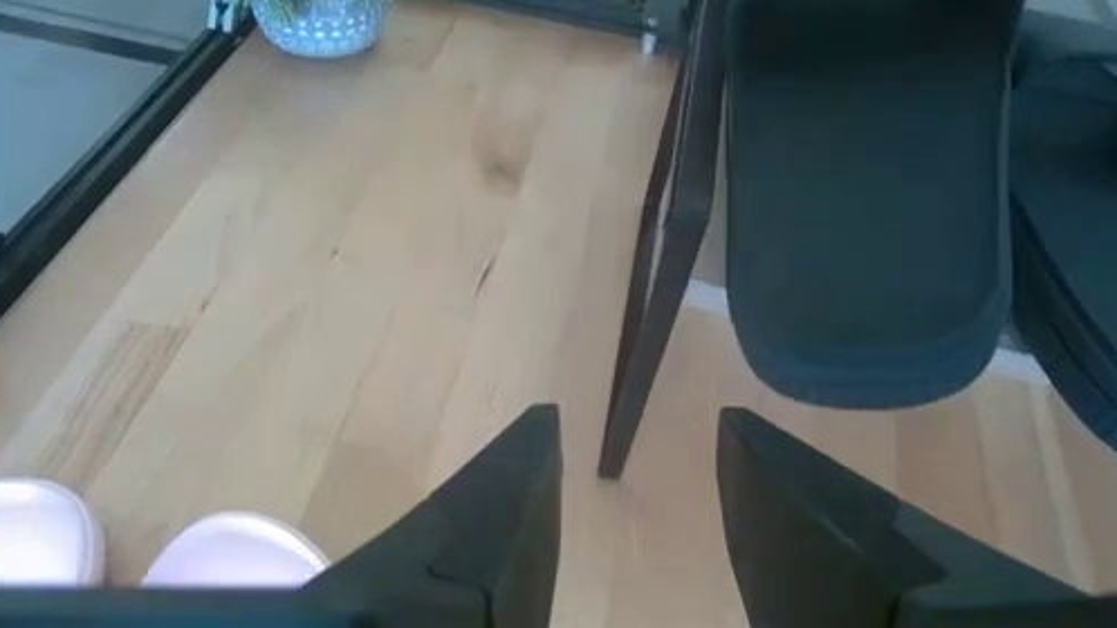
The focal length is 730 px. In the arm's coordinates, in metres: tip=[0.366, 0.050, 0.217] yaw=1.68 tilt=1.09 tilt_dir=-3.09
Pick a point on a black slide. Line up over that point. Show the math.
Black slide: at (875, 14)
Spot straight below the gripper: below the picture
Error right in the picture ≈ 0.090 m
Error up in the picture ≈ 0.185 m
Picture right, in the arm's axes = (cos(yaw), sin(yaw)) = (cos(1.68), sin(1.68)) = (-0.109, 0.994)
Picture up, in the arm's axes = (-sin(yaw), cos(yaw)) = (-0.994, -0.109)
Move = error right · picture right + error up · picture up = 0.090 · (-0.109, 0.994) + 0.185 · (-0.994, -0.109) = (-0.194, 0.069) m
New position = tip + move = (0.366, 0.050) + (-0.194, 0.069) = (0.172, 0.119) m
Distance to move = √((-0.194)² + 0.069²) = 0.206 m
Already lined up (within 0.02 m)? 0.206 ≥ 0.02, so no
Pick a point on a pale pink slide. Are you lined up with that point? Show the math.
Pale pink slide: at (7, 532)
Spot straight below the gripper: below the picture
Error right in the picture ≈ -0.210 m
Error up in the picture ≈ 0.067 m
Picture right, in the arm's axes = (cos(yaw), sin(yaw)) = (cos(1.68), sin(1.68)) = (-0.109, 0.994)
Picture up, in the arm's axes = (-sin(yaw), cos(yaw)) = (-0.994, -0.109)
Move = error right · picture right + error up · picture up = -0.210 · (-0.109, 0.994) + 0.067 · (-0.994, -0.109) = (-0.044, -0.216) m
New position = tip + move = (0.366, 0.050) + (-0.044, -0.216) = (0.322, -0.166) m
Distance to move = √((-0.044)² + (-0.216)²) = 0.220 m
Lined up (within 0.02 m)? 0.220 ≥ 0.02, so no
